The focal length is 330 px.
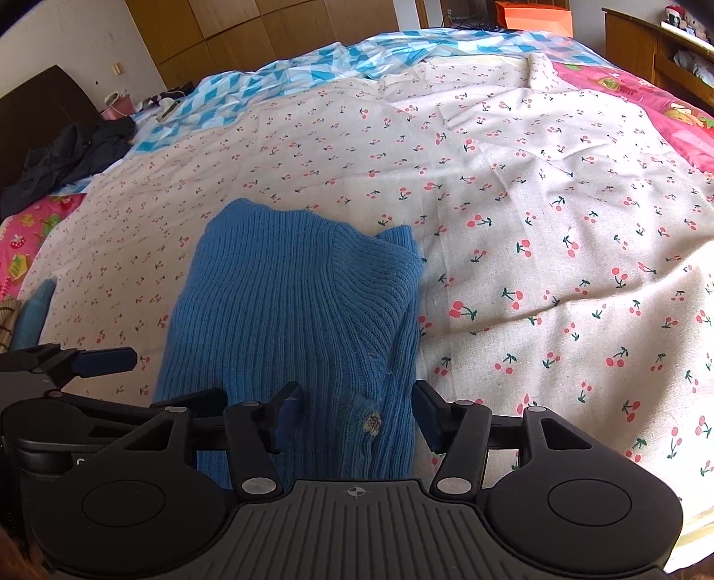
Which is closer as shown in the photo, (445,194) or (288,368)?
(288,368)

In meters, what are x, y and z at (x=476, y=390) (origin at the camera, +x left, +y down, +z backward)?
(-0.070, 0.048, -0.183)

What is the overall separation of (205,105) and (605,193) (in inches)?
42.17

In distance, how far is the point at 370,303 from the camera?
0.628 feet

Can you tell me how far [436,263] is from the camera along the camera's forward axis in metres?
0.244

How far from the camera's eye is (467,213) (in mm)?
254

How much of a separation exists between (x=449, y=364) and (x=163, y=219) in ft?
1.379

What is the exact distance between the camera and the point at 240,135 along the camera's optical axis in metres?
0.481

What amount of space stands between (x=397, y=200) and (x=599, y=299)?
0.666 ft

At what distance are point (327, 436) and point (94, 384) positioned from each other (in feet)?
0.922

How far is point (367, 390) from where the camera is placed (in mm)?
154

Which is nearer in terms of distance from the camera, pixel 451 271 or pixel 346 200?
pixel 451 271

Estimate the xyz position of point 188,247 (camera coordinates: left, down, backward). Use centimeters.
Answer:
(18.9, -6.8, -33.2)

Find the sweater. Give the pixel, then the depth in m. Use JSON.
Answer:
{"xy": [290, 304], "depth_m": 0.200}

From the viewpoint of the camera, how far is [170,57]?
156.7 cm

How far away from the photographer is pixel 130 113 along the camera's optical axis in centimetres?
123.8

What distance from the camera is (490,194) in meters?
0.260

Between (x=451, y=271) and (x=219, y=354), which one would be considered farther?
(x=451, y=271)
